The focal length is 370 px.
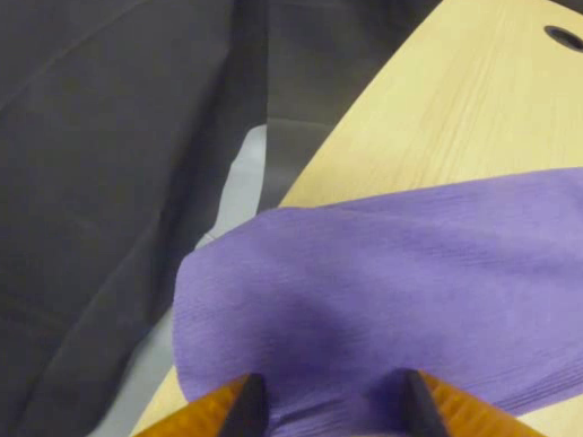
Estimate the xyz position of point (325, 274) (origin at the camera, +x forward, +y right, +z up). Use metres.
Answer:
(0.167, 0.016, -0.030)

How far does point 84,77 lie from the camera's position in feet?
1.525

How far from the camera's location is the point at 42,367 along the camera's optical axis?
0.590 meters

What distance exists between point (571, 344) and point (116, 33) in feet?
2.243

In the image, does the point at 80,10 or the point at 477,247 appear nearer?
the point at 477,247

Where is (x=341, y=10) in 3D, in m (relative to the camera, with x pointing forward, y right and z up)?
(0.646, 0.091, 0.504)

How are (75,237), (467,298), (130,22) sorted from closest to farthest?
1. (467,298)
2. (130,22)
3. (75,237)

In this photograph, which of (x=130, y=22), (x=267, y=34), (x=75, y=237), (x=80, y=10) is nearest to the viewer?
(x=80, y=10)

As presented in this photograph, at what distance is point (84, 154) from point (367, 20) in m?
0.614

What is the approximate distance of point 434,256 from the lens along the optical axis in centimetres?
16.7

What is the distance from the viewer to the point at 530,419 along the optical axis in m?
0.124

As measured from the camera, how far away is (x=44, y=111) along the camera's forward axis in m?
0.436

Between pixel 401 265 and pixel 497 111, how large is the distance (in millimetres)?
171

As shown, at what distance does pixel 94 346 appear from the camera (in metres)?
0.713

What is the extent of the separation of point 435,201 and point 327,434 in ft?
0.481

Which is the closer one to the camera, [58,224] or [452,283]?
[452,283]

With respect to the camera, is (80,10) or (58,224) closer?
(80,10)

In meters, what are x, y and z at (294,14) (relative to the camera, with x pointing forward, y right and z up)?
(0.700, -0.009, 0.527)

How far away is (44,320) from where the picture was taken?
56.9 cm

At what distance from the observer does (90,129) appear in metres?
0.519

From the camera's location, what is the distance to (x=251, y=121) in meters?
0.969

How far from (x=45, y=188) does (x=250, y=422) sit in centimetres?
55.7

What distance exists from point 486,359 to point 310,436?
91 mm
